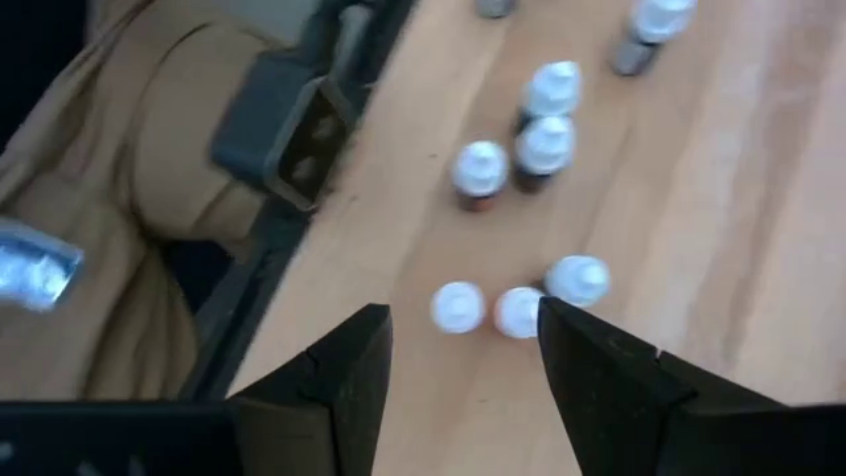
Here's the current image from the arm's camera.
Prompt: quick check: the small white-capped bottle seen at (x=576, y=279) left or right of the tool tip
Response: right

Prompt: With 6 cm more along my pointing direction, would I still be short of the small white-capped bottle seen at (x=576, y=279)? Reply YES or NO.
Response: NO

